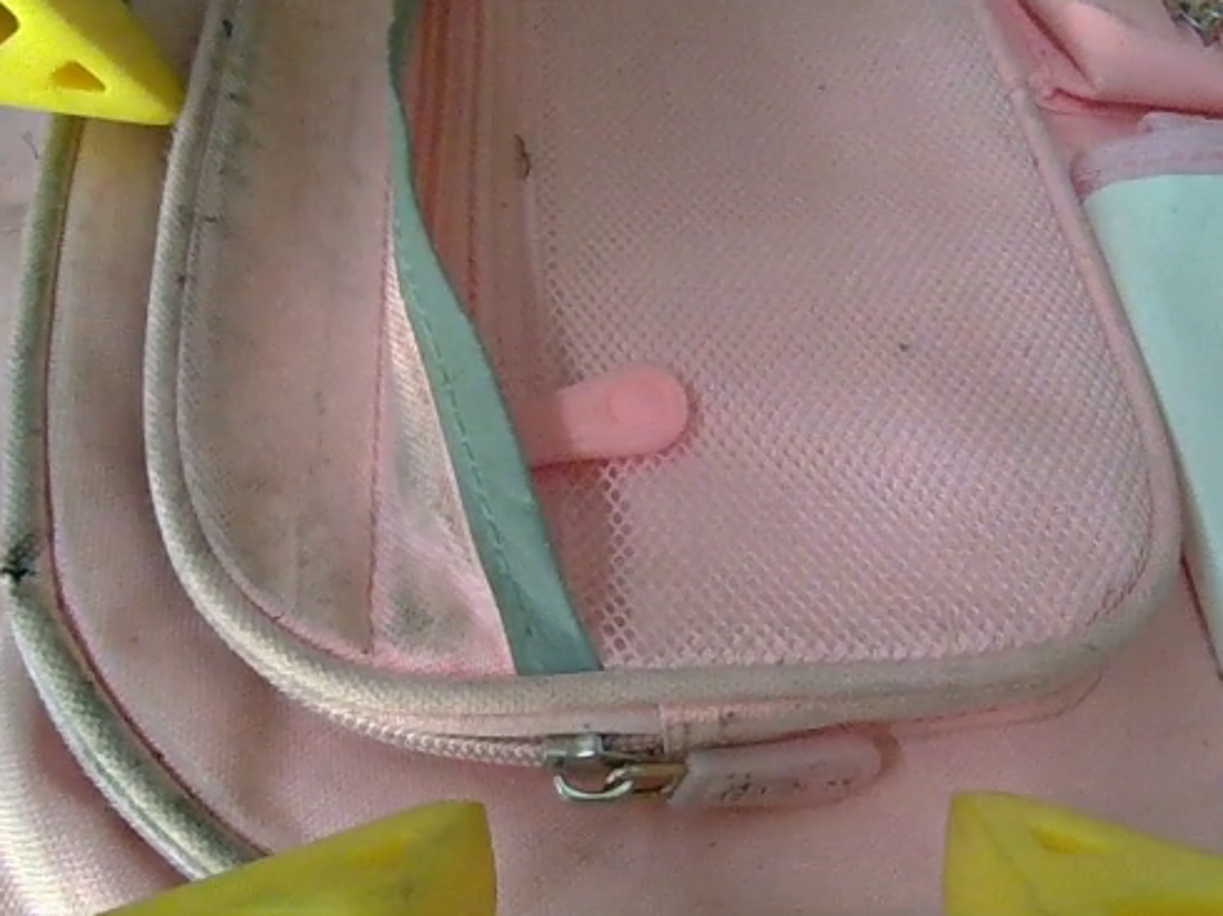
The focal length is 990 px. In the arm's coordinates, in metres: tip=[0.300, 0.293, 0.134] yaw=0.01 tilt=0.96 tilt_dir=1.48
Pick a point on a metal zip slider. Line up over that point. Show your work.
Metal zip slider: at (590, 772)
Spot straight below the gripper: (676, 886)
Gap right in the image ~ -0.011 m
Gap up in the image ~ 0.012 m
Image right, in the arm's axes = (cos(yaw), sin(yaw)) = (cos(0.01), sin(0.01)) = (1.000, 0.010)
Image up, in the arm's axes = (-sin(yaw), cos(yaw)) = (-0.010, 1.000)
Move = gap right * image right + gap up * image up = -0.011 * (1.000, 0.010) + 0.012 * (-0.010, 1.000) = (-0.011, 0.012) m
Goal = tip + move = (0.300, 0.293) + (-0.011, 0.012) = (0.289, 0.305) m
Distance to move = sqrt((-0.011)**2 + 0.012**2) = 0.016 m
Lined up before moving (within 0.02 m)? 0.016 < 0.02, so yes
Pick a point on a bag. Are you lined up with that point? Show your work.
Bag: at (585, 405)
Spot straight below the gripper: (676, 886)
Gap right in the image ~ -0.014 m
Gap up in the image ~ 0.063 m
Image right, in the arm's axes = (cos(yaw), sin(yaw)) = (cos(0.01), sin(0.01)) = (1.000, 0.010)
Image up, in the arm's axes = (-sin(yaw), cos(yaw)) = (-0.010, 1.000)
Move = gap right * image right + gap up * image up = -0.014 * (1.000, 0.010) + 0.063 * (-0.010, 1.000) = (-0.015, 0.063) m
Goal = tip + move = (0.300, 0.293) + (-0.015, 0.063) = (0.285, 0.356) m
Distance to move = sqrt((-0.015)**2 + 0.063**2) = 0.065 m
Lined up (within 0.02 m)? 0.065 >= 0.02, so no
